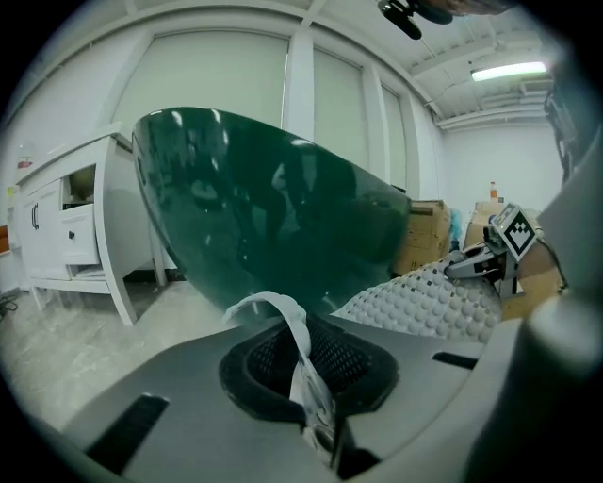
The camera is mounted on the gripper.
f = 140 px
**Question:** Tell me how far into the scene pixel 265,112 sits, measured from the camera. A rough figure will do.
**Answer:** Pixel 265,112 sits about 88 centimeters away.

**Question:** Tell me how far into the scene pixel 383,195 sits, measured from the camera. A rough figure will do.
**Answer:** Pixel 383,195 sits about 41 centimeters away.

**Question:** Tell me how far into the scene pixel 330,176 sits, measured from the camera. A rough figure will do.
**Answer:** Pixel 330,176 sits about 29 centimeters away.

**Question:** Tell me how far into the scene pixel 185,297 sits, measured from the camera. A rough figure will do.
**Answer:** Pixel 185,297 sits about 59 centimeters away.

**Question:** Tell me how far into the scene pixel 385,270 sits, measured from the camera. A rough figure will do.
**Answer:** Pixel 385,270 sits about 60 centimeters away.

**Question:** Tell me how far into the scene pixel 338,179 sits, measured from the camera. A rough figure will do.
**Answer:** Pixel 338,179 sits about 30 centimeters away.

